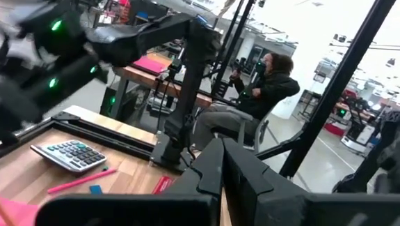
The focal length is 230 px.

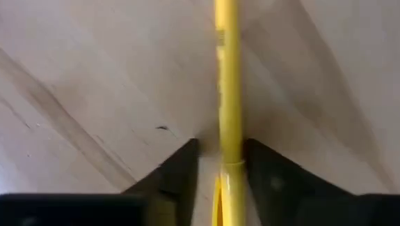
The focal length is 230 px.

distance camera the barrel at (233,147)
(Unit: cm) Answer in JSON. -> {"answer_cm": 9.2}
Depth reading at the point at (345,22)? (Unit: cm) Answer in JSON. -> {"answer_cm": 9.0}
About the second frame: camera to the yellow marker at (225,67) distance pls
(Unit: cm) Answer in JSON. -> {"answer_cm": 8.7}
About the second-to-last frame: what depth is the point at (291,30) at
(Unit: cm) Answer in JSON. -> {"answer_cm": 459.7}
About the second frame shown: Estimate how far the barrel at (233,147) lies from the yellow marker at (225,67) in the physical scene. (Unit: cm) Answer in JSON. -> {"answer_cm": 3.2}
